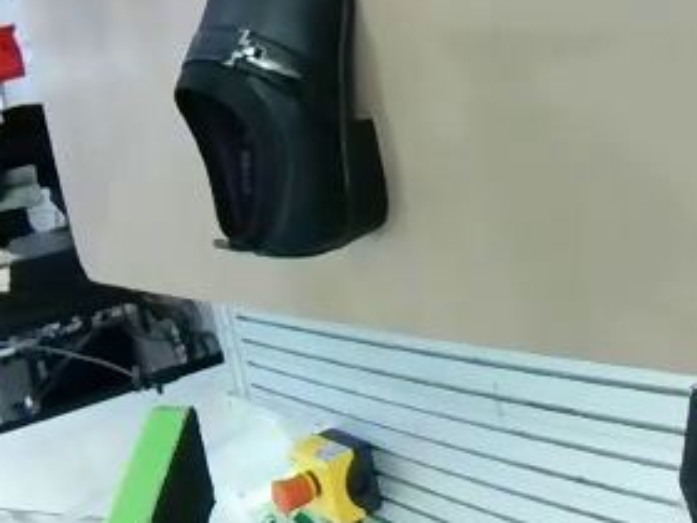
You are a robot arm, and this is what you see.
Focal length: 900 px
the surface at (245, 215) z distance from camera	55.4 cm
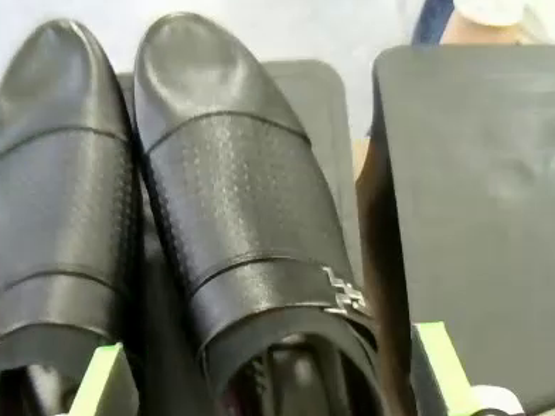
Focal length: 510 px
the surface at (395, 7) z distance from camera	155.1 cm
